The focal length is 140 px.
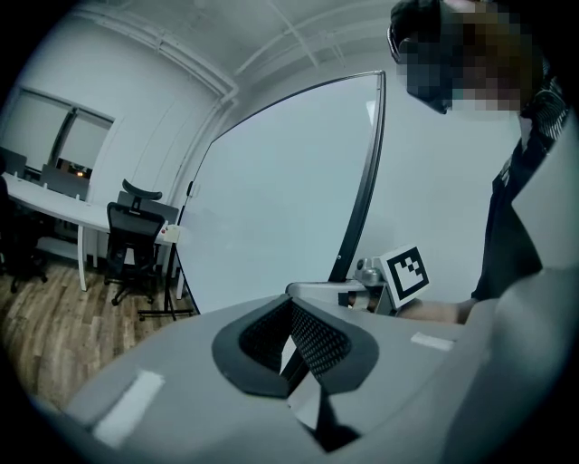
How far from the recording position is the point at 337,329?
0.060 metres

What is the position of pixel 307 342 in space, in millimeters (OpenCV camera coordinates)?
(12, 79, 80)

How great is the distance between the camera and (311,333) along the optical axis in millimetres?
77

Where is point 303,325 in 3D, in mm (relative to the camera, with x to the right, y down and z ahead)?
(10, 69, 86)

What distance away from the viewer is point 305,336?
0.082m

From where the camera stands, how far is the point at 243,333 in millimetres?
59

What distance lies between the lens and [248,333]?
0.063m

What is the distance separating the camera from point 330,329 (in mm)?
64

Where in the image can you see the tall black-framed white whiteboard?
[280,208]

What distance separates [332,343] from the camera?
0.198 feet

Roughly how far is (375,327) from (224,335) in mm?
77

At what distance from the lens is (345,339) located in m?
0.053
